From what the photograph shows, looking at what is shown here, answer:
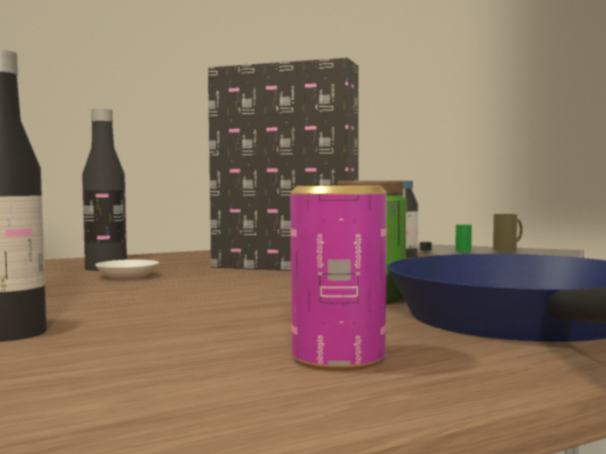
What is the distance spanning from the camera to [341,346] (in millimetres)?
422

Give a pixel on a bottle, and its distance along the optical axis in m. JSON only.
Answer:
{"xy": [2, 212], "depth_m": 0.506}

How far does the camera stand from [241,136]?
91.9 cm

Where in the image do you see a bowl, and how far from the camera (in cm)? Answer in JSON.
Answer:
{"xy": [127, 272], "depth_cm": 82.1}

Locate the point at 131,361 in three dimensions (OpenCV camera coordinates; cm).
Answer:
(-12.0, 9.5, 45.4)

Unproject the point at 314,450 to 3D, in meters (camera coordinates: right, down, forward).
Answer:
(0.005, 0.104, 0.302)

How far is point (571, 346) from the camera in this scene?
19.18 inches

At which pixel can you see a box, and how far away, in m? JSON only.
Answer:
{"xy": [274, 151], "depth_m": 0.904}

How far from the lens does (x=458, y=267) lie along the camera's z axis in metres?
0.699

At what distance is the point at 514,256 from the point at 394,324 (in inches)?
8.33

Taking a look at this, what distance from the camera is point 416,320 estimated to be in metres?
0.583

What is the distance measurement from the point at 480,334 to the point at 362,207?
17.4 cm

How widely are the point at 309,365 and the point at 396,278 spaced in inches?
6.61

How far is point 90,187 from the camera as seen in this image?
91.5 cm

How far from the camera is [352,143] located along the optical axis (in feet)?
2.938

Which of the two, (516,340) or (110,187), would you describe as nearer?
(516,340)

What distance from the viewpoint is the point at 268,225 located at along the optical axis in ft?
3.001

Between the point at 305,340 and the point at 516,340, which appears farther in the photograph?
the point at 516,340
